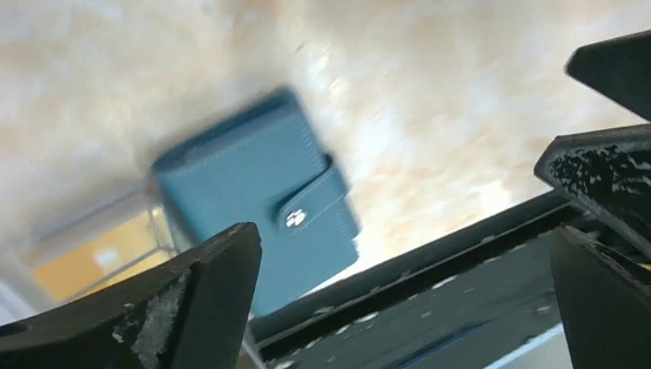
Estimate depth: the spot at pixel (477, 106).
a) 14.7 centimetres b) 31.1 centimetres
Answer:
b) 31.1 centimetres
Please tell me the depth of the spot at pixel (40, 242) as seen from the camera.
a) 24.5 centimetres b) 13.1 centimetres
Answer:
a) 24.5 centimetres
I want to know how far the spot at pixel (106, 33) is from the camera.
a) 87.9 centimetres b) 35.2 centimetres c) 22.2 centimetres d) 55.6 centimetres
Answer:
c) 22.2 centimetres
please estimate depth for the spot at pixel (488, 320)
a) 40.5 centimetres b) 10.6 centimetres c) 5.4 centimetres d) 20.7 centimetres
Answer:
a) 40.5 centimetres
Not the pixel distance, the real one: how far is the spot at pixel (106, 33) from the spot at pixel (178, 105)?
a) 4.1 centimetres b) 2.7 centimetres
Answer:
a) 4.1 centimetres
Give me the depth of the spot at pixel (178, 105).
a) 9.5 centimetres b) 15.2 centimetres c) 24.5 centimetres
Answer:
c) 24.5 centimetres
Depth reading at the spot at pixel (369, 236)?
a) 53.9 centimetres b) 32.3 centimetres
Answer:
b) 32.3 centimetres
